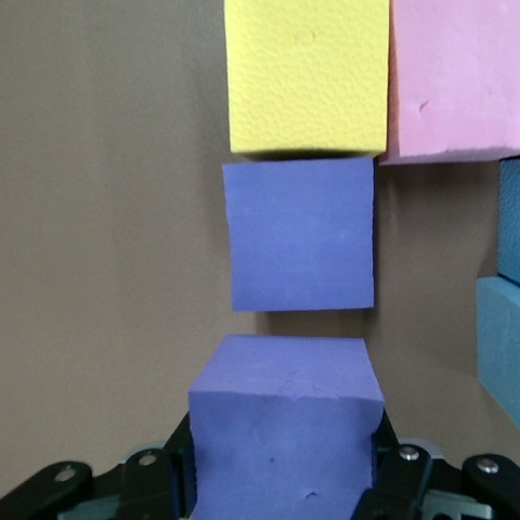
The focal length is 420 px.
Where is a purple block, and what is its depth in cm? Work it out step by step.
Pixel: (287, 408)
Edge pixels: (191, 427), (376, 427)
Size in the image = 376 - 191 = 185 px
Actual size: about 5.7 cm
Distance from the camera = focal length * actual size / size in the image = 420 * 5.7 / 185 = 12.9 cm
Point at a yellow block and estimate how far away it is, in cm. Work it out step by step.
Pixel: (307, 59)
Edge pixels: (229, 77), (387, 77)
Size in the image = 387 - 229 = 158 px
Actual size: about 5.9 cm
Distance from the camera = focal length * actual size / size in the image = 420 * 5.9 / 158 = 15.7 cm
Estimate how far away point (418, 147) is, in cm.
16.3
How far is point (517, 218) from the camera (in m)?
0.205
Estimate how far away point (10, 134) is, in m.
0.223
